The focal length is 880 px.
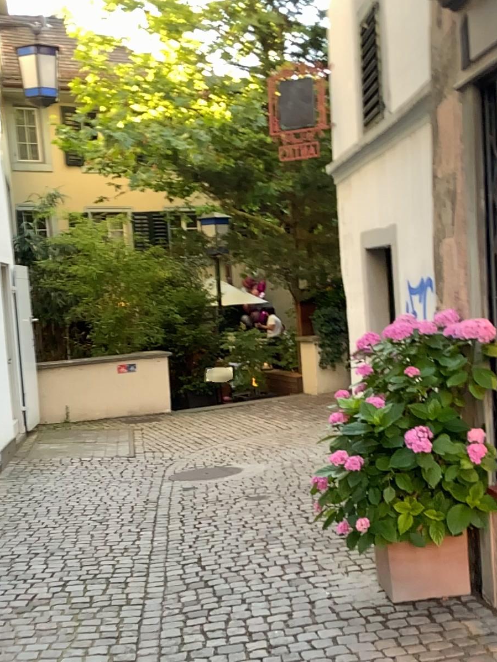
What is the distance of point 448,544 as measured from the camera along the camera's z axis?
3.88m

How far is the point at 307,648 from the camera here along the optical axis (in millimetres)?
3509

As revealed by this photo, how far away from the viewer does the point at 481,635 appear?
342cm

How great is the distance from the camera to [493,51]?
3.24m

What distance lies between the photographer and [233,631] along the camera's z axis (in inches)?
149

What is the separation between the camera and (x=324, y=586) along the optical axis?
430cm

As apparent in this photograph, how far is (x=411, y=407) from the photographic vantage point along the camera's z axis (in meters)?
3.81

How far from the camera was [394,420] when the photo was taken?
12.5 ft
